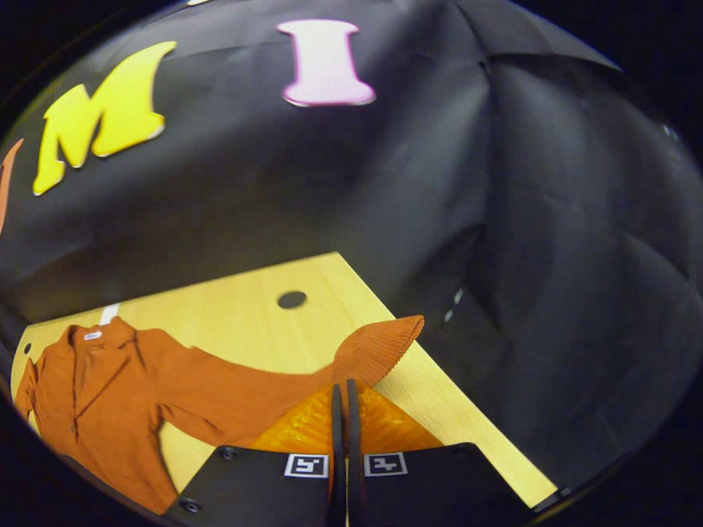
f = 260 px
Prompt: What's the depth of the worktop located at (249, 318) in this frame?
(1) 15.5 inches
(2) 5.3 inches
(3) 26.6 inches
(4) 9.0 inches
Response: 1

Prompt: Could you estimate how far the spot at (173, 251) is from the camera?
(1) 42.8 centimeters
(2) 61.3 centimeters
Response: 1

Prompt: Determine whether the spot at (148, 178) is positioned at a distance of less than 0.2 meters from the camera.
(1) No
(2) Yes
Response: 1

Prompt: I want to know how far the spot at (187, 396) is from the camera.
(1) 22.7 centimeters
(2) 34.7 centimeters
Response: 1

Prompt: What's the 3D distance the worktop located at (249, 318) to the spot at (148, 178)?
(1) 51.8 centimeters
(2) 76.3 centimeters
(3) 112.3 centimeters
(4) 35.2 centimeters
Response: 4

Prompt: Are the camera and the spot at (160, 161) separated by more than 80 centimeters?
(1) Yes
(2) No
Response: 2

